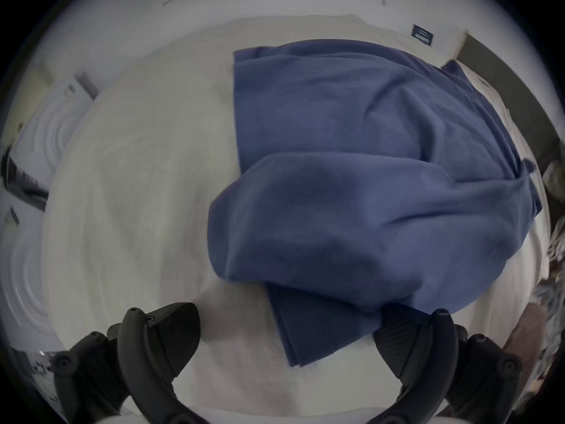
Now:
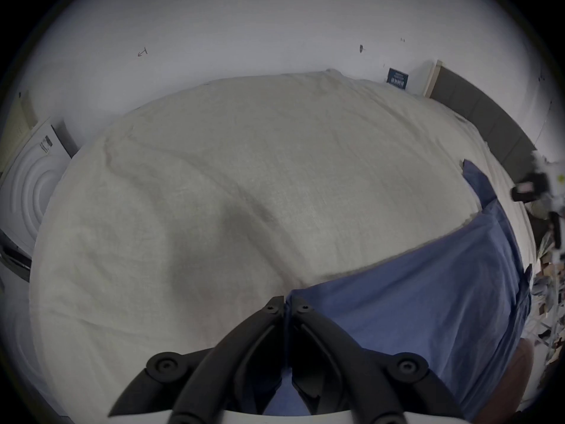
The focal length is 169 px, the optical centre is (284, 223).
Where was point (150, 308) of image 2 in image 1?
[166, 114]
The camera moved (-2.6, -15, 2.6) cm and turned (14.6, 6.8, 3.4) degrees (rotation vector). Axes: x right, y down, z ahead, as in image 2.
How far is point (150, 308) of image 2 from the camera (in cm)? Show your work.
In image 1: (166, 114)
Lens distortion: too large to triangulate
Depth ≈ 10.7 cm
